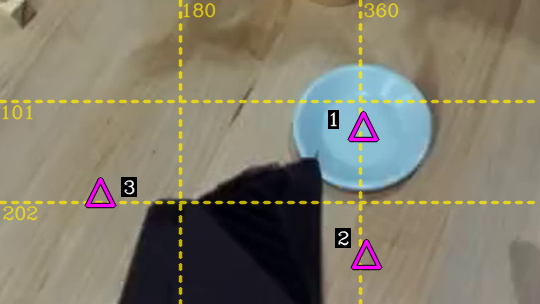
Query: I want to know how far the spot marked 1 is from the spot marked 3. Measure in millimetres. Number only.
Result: 154
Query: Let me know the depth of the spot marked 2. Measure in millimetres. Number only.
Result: 333
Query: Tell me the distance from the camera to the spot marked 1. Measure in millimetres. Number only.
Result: 361
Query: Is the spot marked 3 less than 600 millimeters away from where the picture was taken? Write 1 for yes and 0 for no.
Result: 1
